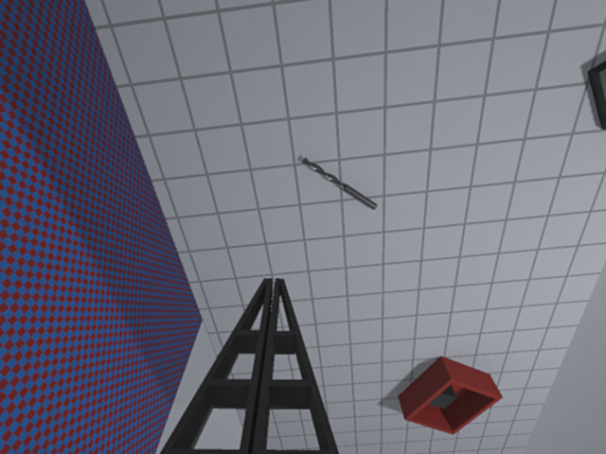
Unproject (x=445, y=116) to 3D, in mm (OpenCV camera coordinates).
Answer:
(142, -110, 321)

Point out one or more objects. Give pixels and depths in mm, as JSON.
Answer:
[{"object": "tray", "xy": [460, 407], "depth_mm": 536}]

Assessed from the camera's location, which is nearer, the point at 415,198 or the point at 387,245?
the point at 415,198

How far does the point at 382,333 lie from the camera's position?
473mm

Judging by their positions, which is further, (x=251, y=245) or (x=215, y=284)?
(x=215, y=284)

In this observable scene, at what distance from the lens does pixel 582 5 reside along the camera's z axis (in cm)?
27.6

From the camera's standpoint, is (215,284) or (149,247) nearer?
(215,284)

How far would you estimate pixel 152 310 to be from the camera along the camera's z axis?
0.895 metres

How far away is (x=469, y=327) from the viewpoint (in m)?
0.468

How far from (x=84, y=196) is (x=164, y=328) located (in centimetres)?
45.5

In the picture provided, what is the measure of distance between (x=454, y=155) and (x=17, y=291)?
655 mm

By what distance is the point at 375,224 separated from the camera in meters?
0.382

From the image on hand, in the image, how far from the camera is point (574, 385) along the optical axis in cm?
166.6

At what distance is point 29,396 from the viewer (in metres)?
0.511

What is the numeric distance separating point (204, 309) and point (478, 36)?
43.9cm

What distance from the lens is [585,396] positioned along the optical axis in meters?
1.715

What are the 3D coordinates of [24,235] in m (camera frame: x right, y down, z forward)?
(-0.457, 0.013, 0.529)

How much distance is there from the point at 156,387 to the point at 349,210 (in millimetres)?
813
